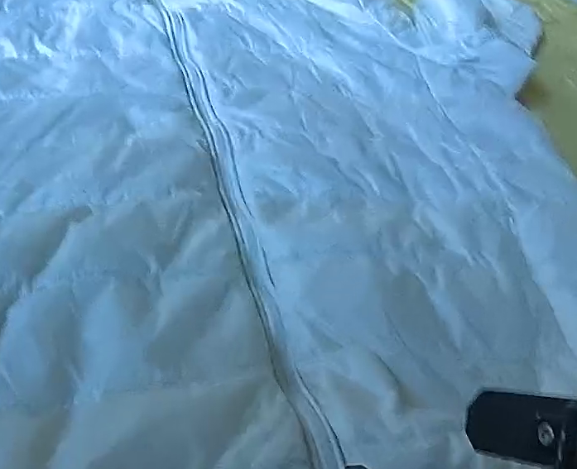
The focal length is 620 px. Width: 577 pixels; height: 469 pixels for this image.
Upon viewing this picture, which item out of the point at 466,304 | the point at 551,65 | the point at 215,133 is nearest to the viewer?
the point at 466,304

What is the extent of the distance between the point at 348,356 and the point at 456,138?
221 millimetres

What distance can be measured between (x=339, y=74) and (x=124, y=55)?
0.517 feet

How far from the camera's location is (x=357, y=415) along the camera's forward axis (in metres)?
0.238

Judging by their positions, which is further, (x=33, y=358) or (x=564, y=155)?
(x=564, y=155)

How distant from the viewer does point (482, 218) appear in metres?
0.366

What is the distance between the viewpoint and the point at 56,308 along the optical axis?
9.64 inches

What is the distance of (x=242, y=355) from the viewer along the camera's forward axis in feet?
0.848

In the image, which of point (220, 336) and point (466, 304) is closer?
point (220, 336)

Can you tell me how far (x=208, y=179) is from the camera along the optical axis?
338 millimetres

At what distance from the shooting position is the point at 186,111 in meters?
0.385

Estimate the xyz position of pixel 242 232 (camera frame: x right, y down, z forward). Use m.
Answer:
(-0.023, -0.001, 0.316)

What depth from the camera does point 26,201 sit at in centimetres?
28.9

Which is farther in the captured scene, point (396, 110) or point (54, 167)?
point (396, 110)

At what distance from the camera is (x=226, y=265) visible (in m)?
0.295

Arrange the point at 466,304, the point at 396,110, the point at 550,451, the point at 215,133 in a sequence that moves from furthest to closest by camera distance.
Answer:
the point at 396,110 → the point at 215,133 → the point at 466,304 → the point at 550,451

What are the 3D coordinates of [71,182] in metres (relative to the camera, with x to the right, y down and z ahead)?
(-0.110, -0.029, 0.307)

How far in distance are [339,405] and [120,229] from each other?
13.2 cm

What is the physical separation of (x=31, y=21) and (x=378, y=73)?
0.264 metres

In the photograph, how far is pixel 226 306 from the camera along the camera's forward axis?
27.6 cm

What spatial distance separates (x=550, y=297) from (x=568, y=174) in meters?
0.128

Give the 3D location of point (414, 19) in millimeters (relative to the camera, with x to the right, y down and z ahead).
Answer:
(127, -204, 562)

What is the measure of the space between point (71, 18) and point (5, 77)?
0.093 m
